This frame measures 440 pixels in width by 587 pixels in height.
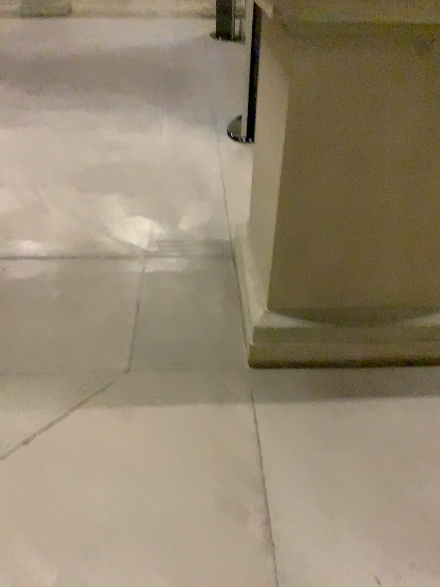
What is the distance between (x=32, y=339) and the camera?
6.77ft

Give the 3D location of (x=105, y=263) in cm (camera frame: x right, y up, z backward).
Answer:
(-60, 12, -256)

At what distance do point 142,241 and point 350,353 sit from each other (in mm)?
1376

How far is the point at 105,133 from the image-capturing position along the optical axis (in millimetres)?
4285

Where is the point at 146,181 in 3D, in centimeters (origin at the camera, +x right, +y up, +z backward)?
(-51, 75, -344)

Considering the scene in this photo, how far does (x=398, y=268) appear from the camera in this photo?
70.0 inches

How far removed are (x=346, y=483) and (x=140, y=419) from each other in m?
0.73

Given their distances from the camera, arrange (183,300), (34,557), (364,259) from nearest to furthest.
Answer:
(34,557) → (364,259) → (183,300)

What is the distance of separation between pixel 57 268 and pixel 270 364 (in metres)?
1.24

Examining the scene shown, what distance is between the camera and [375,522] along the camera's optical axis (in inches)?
57.1

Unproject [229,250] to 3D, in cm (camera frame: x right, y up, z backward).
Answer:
(6, 21, -273)

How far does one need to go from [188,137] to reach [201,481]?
127 inches

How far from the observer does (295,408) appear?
1808 millimetres

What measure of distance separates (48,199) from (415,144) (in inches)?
94.5

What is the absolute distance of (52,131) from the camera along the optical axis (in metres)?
4.36

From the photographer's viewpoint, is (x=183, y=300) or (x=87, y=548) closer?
(x=87, y=548)

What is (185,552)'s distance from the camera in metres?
1.37

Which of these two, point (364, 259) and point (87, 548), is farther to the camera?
point (364, 259)

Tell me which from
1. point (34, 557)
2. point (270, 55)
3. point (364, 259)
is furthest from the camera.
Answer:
point (364, 259)

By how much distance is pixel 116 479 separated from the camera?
5.09 ft

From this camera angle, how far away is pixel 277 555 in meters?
1.37

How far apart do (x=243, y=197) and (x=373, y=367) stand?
169cm

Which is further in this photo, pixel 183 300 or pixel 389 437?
pixel 183 300
